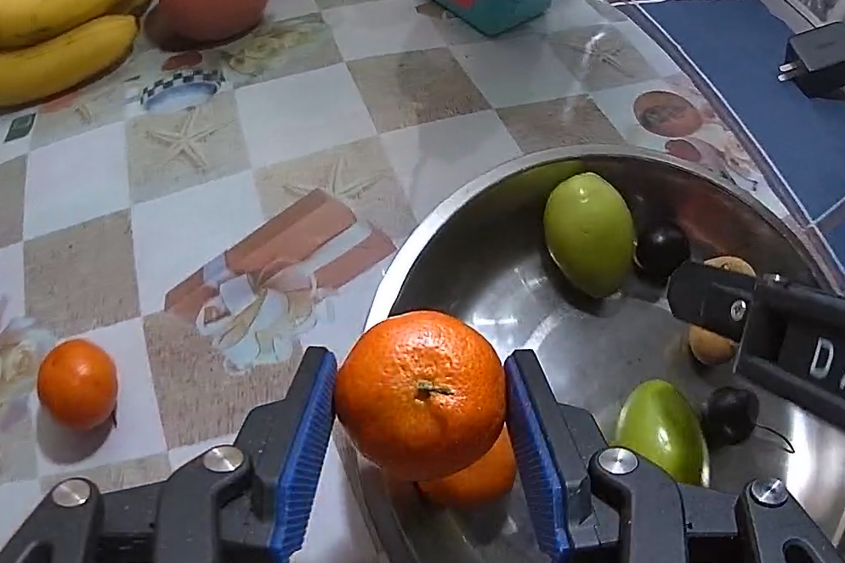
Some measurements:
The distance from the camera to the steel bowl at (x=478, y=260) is 8.7 inches.
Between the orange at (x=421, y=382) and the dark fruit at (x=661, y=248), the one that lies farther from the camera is the dark fruit.
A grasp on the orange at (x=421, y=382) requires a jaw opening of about 1.5 inches.
